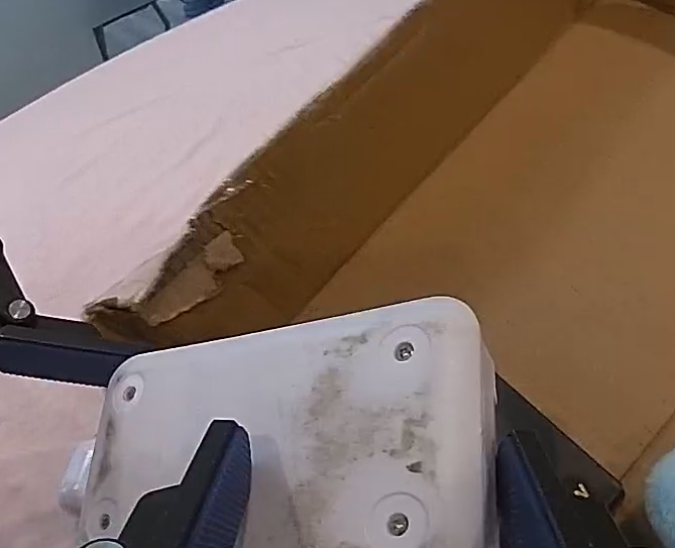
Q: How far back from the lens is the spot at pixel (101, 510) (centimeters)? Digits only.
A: 13.6
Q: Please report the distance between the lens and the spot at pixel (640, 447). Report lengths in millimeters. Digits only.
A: 207
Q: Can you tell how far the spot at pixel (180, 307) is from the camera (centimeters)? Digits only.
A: 25.8
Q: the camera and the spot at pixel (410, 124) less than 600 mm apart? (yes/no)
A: Yes
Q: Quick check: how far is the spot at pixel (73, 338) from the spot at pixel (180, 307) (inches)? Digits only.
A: 3.6
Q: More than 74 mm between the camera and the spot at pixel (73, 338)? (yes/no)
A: Yes
